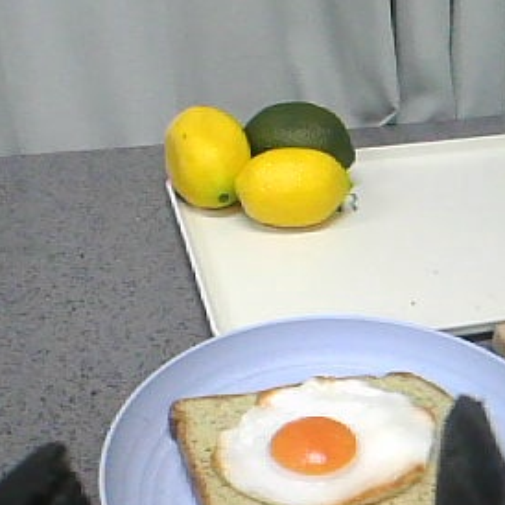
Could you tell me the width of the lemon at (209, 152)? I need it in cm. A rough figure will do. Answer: 6 centimetres
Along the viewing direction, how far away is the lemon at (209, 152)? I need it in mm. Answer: It's about 650 millimetres away.
